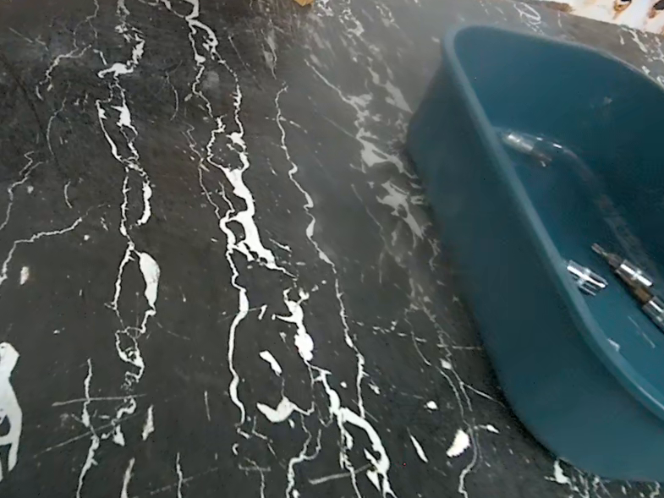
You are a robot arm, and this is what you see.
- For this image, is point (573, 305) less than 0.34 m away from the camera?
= Yep
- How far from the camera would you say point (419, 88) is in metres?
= 0.433
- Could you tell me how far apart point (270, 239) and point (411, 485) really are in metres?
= 0.120
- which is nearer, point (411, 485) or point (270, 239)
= point (411, 485)
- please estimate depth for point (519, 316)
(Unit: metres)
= 0.272
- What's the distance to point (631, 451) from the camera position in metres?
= 0.251
